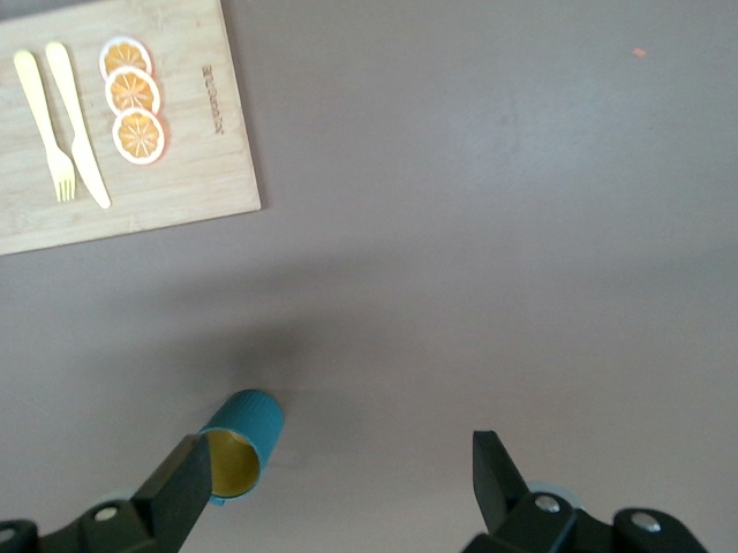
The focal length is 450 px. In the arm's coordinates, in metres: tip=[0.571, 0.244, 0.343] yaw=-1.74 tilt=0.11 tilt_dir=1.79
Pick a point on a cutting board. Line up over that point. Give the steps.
Cutting board: pixel (203, 179)
Going straight down, the gripper lands at: (389, 283)
Error right in the image ≈ -0.198 m
Error up in the image ≈ 0.118 m
Image right, in the arm's axes = (cos(yaw), sin(yaw)) = (cos(-1.74), sin(-1.74)) = (-0.168, -0.986)
Image up, in the arm's axes = (-sin(yaw), cos(yaw)) = (0.986, -0.168)
Move = error right × image right + error up × image up = -0.198 × (-0.168, -0.986) + 0.118 × (0.986, -0.168) = (0.150, 0.175) m
Goal = tip + move = (0.571, 0.244) + (0.150, 0.175) = (0.721, 0.419) m
Length of the move = √(0.150² + 0.175²) = 0.230 m
Lined up already (within 0.02 m)? 0.230 ≥ 0.02, so no
